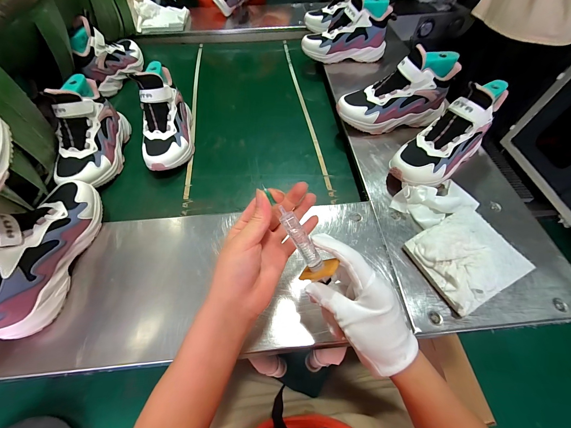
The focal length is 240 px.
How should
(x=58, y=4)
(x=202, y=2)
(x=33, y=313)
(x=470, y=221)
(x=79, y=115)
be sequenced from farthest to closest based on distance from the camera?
(x=202, y=2), (x=58, y=4), (x=79, y=115), (x=470, y=221), (x=33, y=313)

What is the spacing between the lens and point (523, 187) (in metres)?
1.452

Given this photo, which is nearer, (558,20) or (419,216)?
(419,216)

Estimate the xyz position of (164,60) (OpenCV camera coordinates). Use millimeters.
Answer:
(-464, -587, 922)

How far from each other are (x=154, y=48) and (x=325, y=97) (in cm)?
66.9

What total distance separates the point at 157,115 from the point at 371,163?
1.584 ft

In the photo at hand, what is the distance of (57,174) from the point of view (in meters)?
0.471

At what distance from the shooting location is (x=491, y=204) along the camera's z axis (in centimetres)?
46.4

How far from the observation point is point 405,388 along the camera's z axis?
0.788 feet

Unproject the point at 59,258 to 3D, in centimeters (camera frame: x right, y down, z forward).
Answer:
(-34.4, 6.8, 36.7)

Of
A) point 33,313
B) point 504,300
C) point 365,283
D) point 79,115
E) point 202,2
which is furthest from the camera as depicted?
point 202,2

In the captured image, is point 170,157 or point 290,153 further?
point 290,153

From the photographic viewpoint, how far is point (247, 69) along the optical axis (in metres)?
1.033

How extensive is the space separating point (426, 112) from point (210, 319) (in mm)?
603

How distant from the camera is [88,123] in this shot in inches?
19.65

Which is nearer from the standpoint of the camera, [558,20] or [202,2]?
[558,20]

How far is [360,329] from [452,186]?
37.8 centimetres

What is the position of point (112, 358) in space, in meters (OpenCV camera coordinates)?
(-0.393, 0.329, 0.549)

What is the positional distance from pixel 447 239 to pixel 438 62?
359mm

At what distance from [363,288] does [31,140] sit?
601mm

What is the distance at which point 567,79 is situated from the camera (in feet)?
3.752

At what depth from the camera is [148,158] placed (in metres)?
0.508

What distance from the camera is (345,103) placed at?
0.553 metres
